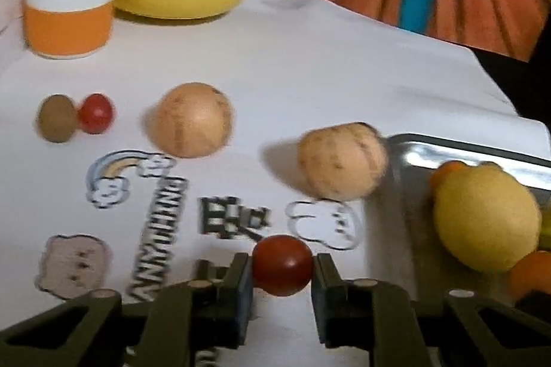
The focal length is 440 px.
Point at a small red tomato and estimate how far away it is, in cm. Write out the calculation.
Location: (282, 264)
Edges: (282, 235), (282, 296)
Span in the image = 296 − 235 = 61 px
Actual span ≈ 2.2 cm
Distance = focal length × actual span / span in the image = 440 × 2.2 / 61 = 15.9 cm
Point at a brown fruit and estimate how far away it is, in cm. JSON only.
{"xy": [58, 117], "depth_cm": 24.0}
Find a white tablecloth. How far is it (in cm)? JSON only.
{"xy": [337, 77], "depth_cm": 39.7}
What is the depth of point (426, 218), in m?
0.256
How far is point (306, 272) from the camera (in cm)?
15.2
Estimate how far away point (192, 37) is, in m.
0.408
